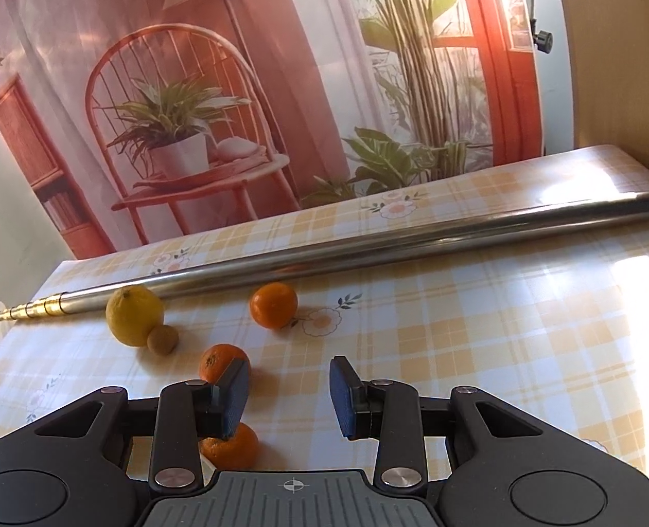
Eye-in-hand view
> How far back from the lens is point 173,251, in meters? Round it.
0.48
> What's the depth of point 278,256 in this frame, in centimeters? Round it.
35
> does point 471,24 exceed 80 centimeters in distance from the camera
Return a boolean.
false
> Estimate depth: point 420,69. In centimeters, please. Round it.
59
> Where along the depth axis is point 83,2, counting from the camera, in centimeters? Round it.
52
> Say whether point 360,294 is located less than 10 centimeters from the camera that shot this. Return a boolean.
false
